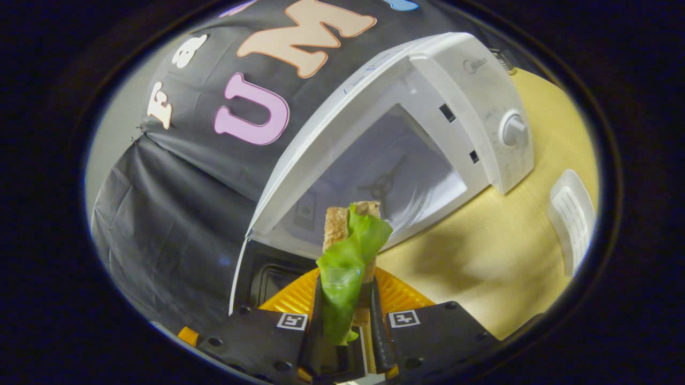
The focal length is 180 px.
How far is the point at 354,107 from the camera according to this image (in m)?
0.119

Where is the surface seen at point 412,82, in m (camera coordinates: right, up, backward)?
(0.056, 0.104, -0.098)

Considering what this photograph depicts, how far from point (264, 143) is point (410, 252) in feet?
2.042

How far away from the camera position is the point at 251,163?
0.649 m

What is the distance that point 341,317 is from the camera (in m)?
0.081

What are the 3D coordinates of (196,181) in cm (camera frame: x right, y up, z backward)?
(-73.1, 9.1, -61.9)

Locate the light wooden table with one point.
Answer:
[497,251]

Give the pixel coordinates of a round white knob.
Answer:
[514, 130]

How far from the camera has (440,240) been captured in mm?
252

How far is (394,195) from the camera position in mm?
334

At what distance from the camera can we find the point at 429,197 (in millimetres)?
269

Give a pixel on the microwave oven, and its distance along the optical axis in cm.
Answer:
(428, 107), 11.7 cm

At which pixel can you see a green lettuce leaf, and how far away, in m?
(348, 251), 0.102 m

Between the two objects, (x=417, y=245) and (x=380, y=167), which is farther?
(x=380, y=167)

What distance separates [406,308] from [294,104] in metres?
0.592

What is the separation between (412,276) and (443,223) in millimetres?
120

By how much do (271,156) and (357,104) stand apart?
1.983 feet

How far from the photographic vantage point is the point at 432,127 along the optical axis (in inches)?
5.35

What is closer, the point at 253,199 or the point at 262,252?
the point at 262,252

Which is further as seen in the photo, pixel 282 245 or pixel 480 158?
pixel 282 245

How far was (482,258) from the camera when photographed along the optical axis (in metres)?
0.175
